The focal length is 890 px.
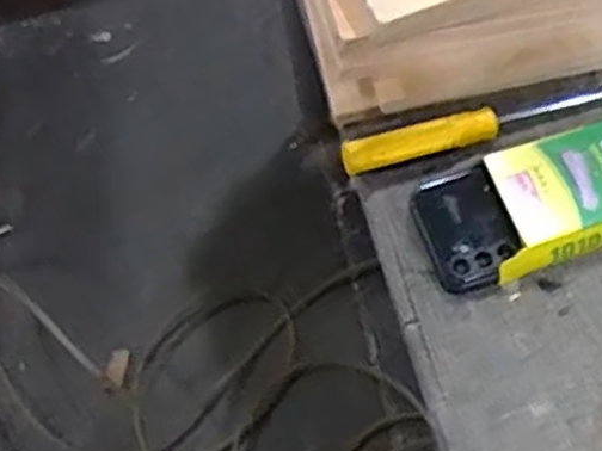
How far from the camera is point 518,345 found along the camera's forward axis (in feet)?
1.847

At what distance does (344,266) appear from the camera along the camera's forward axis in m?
1.178

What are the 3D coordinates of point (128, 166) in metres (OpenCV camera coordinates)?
(-0.256, -0.088, 1.334)

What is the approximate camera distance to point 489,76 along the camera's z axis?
2.155 feet

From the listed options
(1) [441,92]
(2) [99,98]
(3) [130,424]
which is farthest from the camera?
(2) [99,98]

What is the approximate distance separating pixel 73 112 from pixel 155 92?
12.9 centimetres

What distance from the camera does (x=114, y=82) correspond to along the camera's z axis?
56.09 inches

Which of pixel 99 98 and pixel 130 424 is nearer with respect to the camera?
pixel 130 424

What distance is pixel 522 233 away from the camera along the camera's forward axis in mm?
578

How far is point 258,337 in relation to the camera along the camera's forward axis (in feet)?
3.763

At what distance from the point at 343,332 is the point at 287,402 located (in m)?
0.112

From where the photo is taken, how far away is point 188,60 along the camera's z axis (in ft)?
4.728

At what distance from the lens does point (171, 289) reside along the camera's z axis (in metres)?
1.212

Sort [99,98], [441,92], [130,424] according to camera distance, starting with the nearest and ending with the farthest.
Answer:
[441,92] → [130,424] → [99,98]

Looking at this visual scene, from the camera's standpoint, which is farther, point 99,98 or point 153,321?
point 99,98

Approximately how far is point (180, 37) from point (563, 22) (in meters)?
0.935

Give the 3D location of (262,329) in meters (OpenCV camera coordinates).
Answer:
(-0.049, 0.134, 1.152)

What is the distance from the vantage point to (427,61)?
633 mm

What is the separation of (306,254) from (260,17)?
470 mm

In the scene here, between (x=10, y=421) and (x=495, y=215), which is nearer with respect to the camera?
(x=495, y=215)

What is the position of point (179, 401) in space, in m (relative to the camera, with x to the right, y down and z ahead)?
(-0.147, 0.215, 1.105)

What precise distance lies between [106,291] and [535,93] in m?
0.716

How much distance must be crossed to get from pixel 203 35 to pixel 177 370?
1.974 ft
